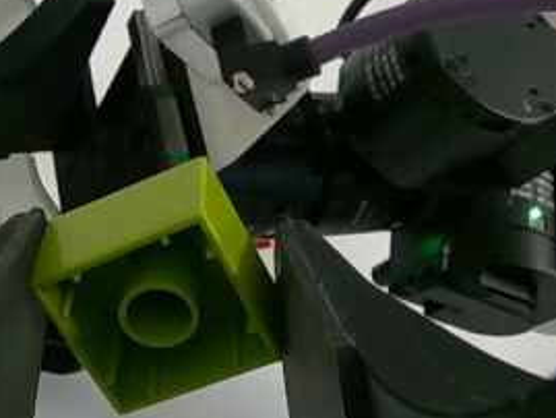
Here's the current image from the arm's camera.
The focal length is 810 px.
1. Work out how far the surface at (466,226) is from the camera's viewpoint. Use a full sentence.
Along the camera's viewing axis, the surface at (466,226) is 12.1 inches out.
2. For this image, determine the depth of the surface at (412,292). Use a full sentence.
The surface at (412,292) appears at a camera distance of 12.7 inches.
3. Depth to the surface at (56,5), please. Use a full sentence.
From the viewpoint of this photo, the surface at (56,5) is 10.2 inches away.
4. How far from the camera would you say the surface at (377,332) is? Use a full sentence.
The depth of the surface at (377,332) is 3.7 inches.
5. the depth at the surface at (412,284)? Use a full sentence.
The camera is separated from the surface at (412,284) by 12.7 inches.
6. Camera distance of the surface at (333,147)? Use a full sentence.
Relative to the camera, the surface at (333,147) sits at a depth of 11.5 inches.
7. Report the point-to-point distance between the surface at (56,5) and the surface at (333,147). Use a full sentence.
Going straight from the surface at (56,5) to the surface at (333,147) covers 4.3 inches.
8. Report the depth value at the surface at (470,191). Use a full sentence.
The distance from the camera to the surface at (470,191) is 11.9 inches.
